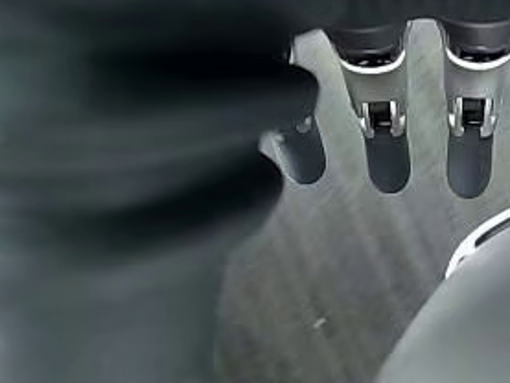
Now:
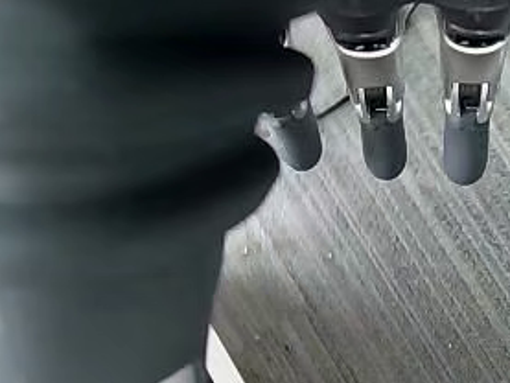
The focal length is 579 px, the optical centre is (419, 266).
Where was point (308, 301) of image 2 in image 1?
hidden
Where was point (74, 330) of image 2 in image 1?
on the gripper
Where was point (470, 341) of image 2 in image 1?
hidden
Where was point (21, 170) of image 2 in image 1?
on the gripper
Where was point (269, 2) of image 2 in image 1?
on the gripper
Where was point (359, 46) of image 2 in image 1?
on the gripper
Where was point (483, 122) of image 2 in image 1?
on the gripper
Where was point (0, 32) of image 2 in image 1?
on the gripper
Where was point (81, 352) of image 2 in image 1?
on the gripper
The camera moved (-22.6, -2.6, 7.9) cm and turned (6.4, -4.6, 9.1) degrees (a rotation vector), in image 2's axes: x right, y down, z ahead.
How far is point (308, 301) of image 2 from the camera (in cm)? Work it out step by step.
In image 1: hidden, so can't triangulate
Depth by eye ≈ 70.8 cm
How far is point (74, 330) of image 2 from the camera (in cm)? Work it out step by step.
In image 1: it moves with the camera, so can't triangulate
Depth by eye ≈ 5.9 cm
